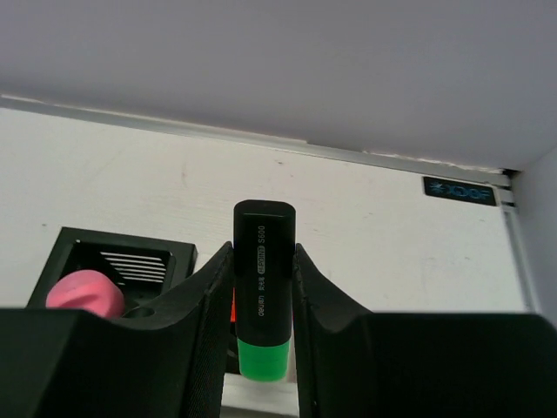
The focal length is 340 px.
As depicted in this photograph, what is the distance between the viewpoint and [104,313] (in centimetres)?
22.6

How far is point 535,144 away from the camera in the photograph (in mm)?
480

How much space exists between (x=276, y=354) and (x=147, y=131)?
420mm

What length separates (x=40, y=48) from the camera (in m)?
0.43

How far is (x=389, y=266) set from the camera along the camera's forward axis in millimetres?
423

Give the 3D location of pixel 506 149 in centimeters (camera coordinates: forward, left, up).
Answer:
(49.4, -33.3, 9.5)

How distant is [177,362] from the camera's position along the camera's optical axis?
5.9 cm

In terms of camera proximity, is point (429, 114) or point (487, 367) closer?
point (487, 367)

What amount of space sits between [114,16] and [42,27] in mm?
100

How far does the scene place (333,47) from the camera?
1.267 ft

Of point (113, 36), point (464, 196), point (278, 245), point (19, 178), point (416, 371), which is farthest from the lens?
point (464, 196)

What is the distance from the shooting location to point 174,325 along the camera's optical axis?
64mm

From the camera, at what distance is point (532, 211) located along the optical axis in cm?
49.6

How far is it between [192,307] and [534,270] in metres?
0.53

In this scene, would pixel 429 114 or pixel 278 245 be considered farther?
pixel 429 114

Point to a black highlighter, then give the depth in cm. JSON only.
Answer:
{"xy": [263, 234], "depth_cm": 13.3}

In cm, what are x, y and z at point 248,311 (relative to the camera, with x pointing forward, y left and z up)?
(15.0, 1.3, -4.3)

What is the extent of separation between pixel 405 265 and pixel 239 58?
325 millimetres
